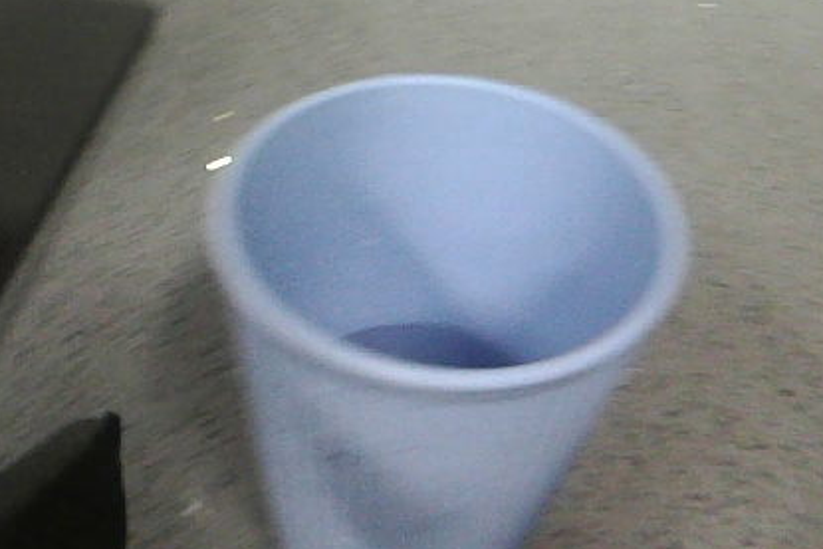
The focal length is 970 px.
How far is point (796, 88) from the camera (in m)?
0.445
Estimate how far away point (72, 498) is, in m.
0.099
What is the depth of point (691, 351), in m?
0.307
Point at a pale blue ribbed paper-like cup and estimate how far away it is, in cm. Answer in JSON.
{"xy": [449, 254], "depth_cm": 22.4}
